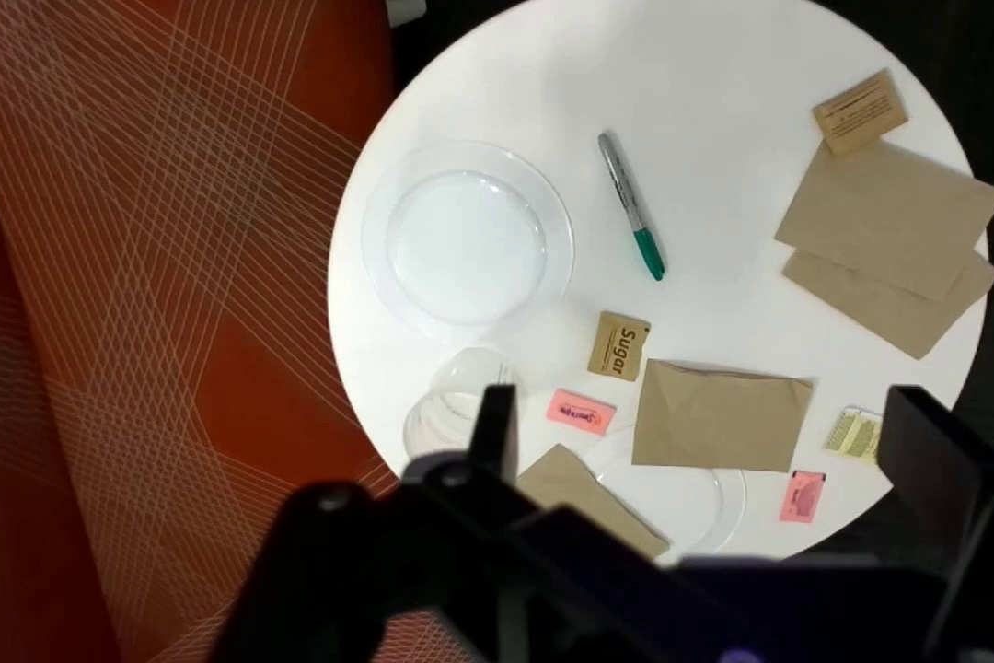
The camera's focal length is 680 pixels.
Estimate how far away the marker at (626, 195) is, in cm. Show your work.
True size: about 13.4 cm
Opposite edges: (601, 134), (661, 279)
Size in the image = sqrt((661 - 601)^2 + (279 - 134)^2) = 157 px
Distance from the camera = focal length * true size / size in the image = 680 * 13.4 / 157 = 58.0 cm
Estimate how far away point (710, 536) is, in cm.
71.9
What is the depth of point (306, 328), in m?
0.93
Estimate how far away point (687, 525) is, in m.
0.71
